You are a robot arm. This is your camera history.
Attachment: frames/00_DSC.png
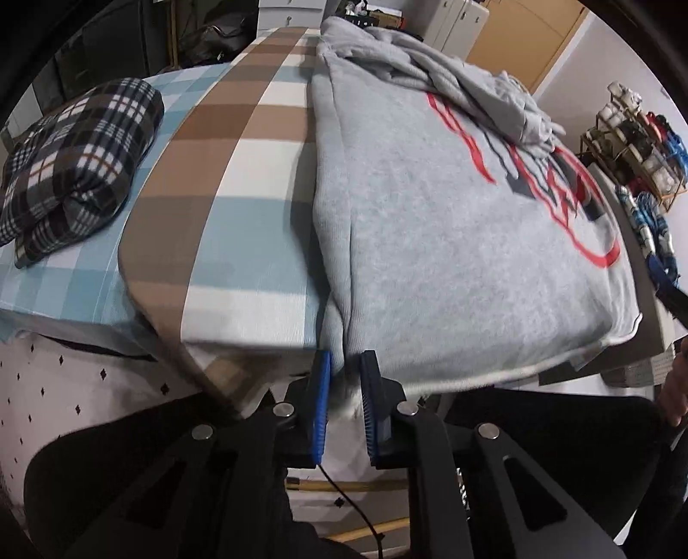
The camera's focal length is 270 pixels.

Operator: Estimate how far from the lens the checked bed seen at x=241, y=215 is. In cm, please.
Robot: The camera sees the checked bed seen at x=241, y=215 at a depth of 13.4cm.
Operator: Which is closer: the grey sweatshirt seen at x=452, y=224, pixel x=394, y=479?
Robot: Of the grey sweatshirt seen at x=452, y=224 and pixel x=394, y=479, the camera is closer to the grey sweatshirt seen at x=452, y=224.
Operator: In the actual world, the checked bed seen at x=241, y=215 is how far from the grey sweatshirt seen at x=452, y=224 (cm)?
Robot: Measured in 3D, the distance from the checked bed seen at x=241, y=215 to the grey sweatshirt seen at x=452, y=224 is 12.7cm.
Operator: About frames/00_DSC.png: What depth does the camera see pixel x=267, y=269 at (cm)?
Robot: Pixel x=267, y=269 has a depth from the camera of 12.8cm.
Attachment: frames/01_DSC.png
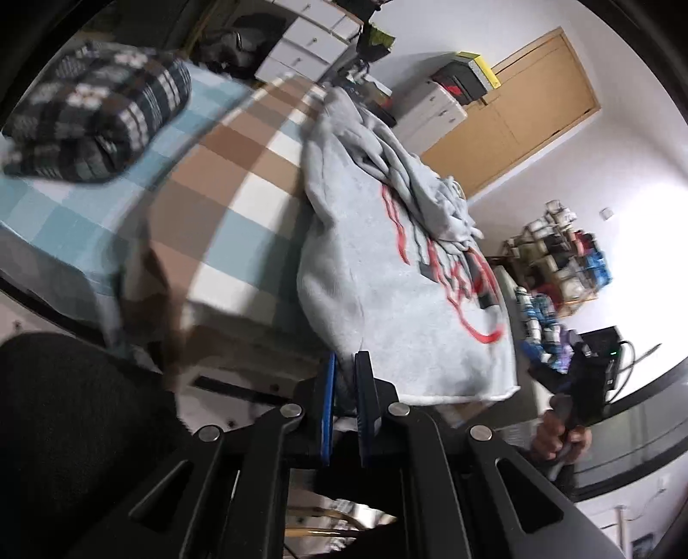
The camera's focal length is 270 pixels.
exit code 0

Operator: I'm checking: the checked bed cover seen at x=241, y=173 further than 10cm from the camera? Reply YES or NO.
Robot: YES.
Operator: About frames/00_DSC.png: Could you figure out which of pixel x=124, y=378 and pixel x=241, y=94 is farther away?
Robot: Of pixel x=124, y=378 and pixel x=241, y=94, the camera is farther from pixel x=124, y=378.
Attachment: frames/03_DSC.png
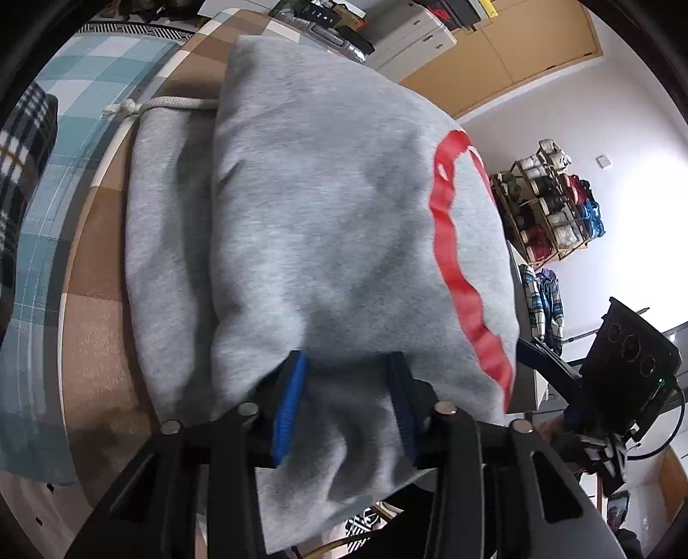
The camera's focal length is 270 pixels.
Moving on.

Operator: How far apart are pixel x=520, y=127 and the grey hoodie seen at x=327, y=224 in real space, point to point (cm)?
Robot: Taking depth into account, pixel x=520, y=127 and the grey hoodie seen at x=327, y=224 are 212.6cm apart.
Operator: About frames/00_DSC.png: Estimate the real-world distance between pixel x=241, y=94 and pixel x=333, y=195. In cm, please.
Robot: Pixel x=241, y=94 and pixel x=333, y=195 sit about 15.5cm from each other.
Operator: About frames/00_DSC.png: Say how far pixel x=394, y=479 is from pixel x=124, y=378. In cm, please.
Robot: A straight line from pixel x=394, y=479 to pixel x=124, y=378 would be 61.0cm long.
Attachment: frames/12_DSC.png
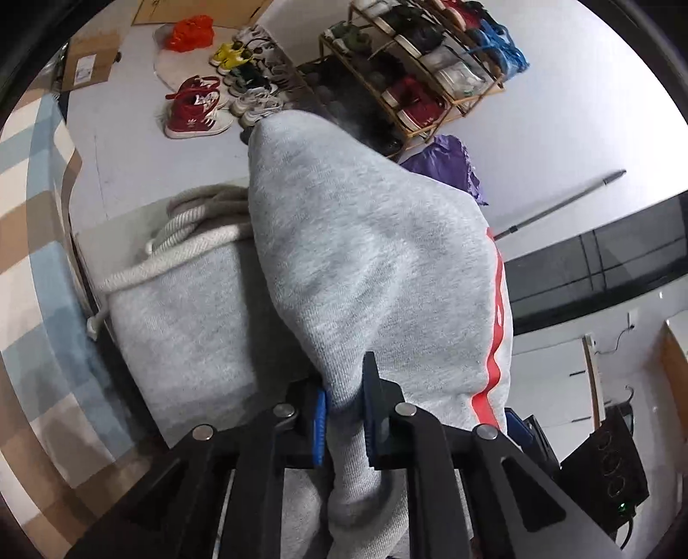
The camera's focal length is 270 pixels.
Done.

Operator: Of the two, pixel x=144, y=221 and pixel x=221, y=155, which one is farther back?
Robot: Seen from the camera, of pixel x=144, y=221 and pixel x=221, y=155 the further one is pixel x=221, y=155.
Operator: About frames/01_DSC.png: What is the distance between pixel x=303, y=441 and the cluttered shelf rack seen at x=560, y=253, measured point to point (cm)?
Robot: Pixel x=303, y=441 and the cluttered shelf rack seen at x=560, y=253 are 166.2cm apart.
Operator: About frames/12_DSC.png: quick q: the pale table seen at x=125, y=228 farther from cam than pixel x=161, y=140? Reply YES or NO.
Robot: NO.
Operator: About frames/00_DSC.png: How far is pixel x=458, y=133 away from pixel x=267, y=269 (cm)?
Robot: The estimated distance from pixel x=267, y=269 to pixel x=458, y=133 is 21.2cm.
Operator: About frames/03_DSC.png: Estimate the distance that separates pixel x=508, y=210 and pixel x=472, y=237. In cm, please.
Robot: Straight-line distance, pixel x=508, y=210 to pixel x=472, y=237: 148.8cm.
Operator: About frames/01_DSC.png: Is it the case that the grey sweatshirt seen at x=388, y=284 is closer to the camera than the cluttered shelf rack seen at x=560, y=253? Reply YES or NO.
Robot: YES.
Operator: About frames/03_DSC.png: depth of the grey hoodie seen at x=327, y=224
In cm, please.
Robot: The distance between the lens and the grey hoodie seen at x=327, y=224 is 10.7cm.
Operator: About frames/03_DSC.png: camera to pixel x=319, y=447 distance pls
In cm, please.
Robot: Along the camera's viewing axis, pixel x=319, y=447 is 9.4cm out.
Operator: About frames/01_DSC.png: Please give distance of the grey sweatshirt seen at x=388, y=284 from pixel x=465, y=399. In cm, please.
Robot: The distance of the grey sweatshirt seen at x=388, y=284 from pixel x=465, y=399 is about 17.8cm.
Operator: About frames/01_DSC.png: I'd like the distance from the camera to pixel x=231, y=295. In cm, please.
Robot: Pixel x=231, y=295 is at a depth of 16.7cm.
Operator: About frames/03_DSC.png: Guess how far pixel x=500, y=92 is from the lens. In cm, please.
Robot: The distance between the camera and pixel x=500, y=92 comes out to 127.9cm.
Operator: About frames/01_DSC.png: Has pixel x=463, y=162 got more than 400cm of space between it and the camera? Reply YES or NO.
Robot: NO.
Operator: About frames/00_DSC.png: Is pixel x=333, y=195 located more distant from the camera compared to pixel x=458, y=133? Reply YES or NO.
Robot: NO.
